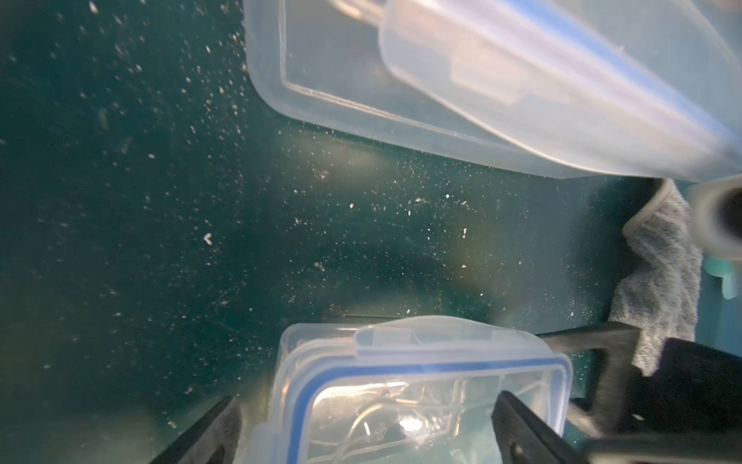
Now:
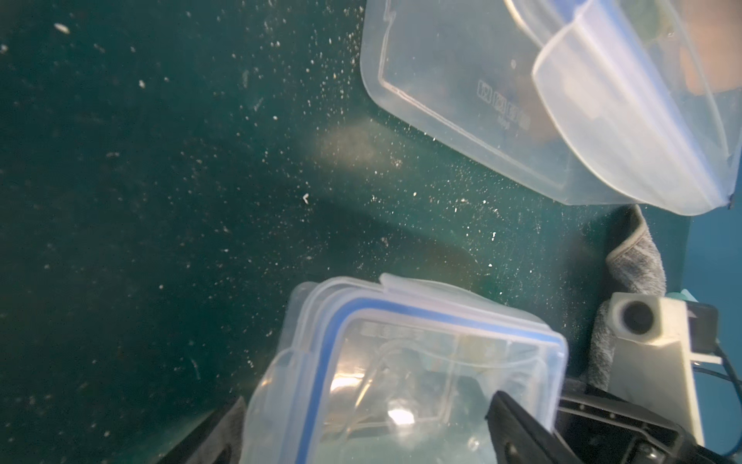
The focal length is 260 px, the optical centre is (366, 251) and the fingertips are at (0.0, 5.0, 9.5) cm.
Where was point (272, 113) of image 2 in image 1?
[147, 151]
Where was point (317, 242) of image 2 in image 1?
[232, 284]
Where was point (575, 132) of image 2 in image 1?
[498, 121]
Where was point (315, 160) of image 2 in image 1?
[213, 193]
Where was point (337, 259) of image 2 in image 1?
[261, 297]
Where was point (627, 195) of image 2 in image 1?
[611, 173]
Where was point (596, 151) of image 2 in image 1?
[542, 136]
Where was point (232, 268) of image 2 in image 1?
[129, 331]
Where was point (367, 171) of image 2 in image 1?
[283, 192]
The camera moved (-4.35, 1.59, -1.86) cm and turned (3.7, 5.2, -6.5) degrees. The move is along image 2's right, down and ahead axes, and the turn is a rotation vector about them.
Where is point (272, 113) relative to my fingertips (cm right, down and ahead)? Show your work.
In image 1: (147, 151)
Lens distortion: small
With the camera's turn undone = (147, 151) rotated by (-3.7, -5.2, 6.5) degrees = (123, 136)
Shift in x = 123 − 272 = -149 px
Pixels from centre = 123 − 366 = -243 px
Depth = (focal length × move right − pixels from centre × move ahead) ÷ shift = (260 × (-4.35) − (-243) × (-1.86)) ÷ (-149) = (-1131 − 451.98) ÷ (-149) = -1582.98 ÷ (-149) = 10.6 cm
Right of the camera ≈ -3.8 cm
Down from the camera ≈ -5.3 cm
Offset = (right, down, depth) − fingertips = (-3.8, -5.3, 10.6) − (0.0, 5.0, 9.5) = (-3.8, -10.3, 1.1) cm
Is that point where the fingertips would close? no
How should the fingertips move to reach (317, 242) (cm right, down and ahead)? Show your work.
In image 1: (232, 284)
Lens distortion: small
With the camera's turn undone = (232, 284) rotated by (-3.7, -5.2, 6.5) degrees = (195, 286)
Shift in x = 195 − 317 = -122 px
Pixels from centre = 195 − 366 = -171 px
Depth = (focal length × move right − pixels from centre × move ahead) ÷ shift = (260 × (-4.35) − (-171) × (-1.86)) ÷ (-122) = (-1131 − 318.06) ÷ (-122) = -1449.06 ÷ (-122) = 11.9 cm
Right of the camera = (x − centre x) × depth ÷ focal length = (317 − 366) × 11.9 ÷ 260 = -2.2 cm
Down from the camera = (y − centre y) × depth ÷ focal length = (242 − 251) × 11.9 ÷ 260 = -0.4 cm
Offset = (right, down, depth) − fingertips = (-2.2, -0.4, 11.9) − (0.0, 5.0, 9.5) = (-2.2, -5.4, 2.4) cm
Is that point where the fingertips would close? no
